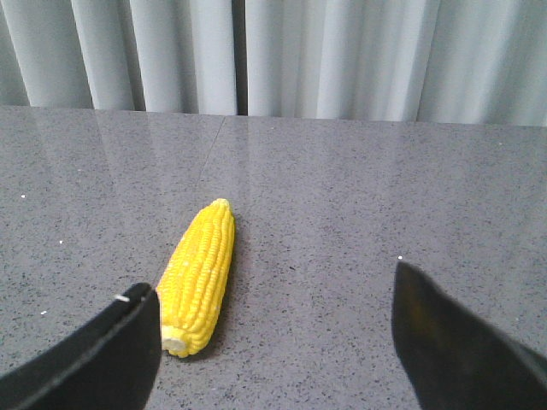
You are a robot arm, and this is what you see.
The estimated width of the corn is 48 mm.
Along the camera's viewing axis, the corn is 308 mm out.
